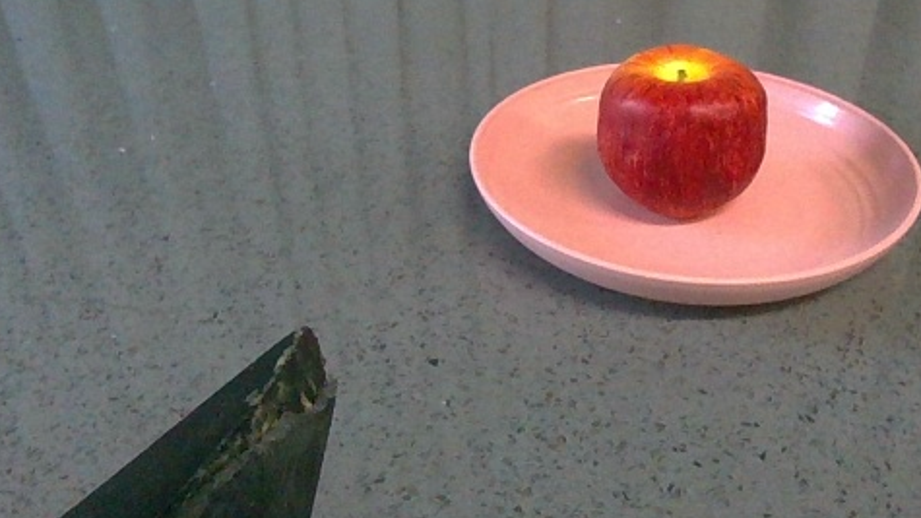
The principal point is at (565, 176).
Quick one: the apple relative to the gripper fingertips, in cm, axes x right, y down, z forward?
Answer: (3.7, -4.8, 19.6)
